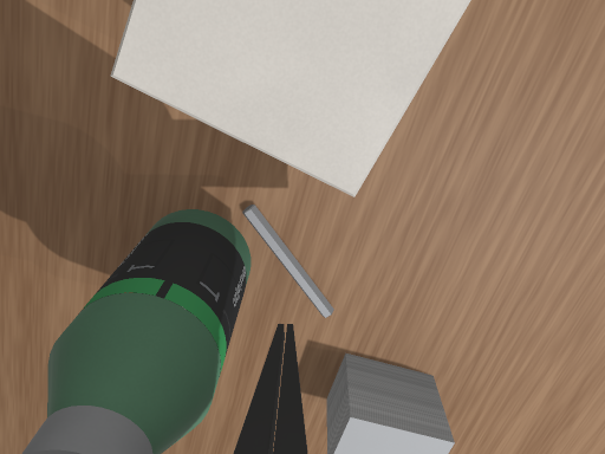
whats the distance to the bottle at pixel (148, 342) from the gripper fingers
4.9 cm
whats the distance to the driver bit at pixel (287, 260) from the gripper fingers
5.4 cm
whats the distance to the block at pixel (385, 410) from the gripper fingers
8.1 cm
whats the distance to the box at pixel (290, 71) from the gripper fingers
9.1 cm
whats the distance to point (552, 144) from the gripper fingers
13.4 cm
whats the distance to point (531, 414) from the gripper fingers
17.4 cm
